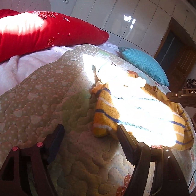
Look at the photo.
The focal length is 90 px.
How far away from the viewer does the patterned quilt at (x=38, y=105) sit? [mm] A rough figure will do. 114
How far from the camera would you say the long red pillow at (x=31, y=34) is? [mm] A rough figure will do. 171
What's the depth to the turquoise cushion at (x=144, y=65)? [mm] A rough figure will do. 526
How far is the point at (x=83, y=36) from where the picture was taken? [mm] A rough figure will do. 419
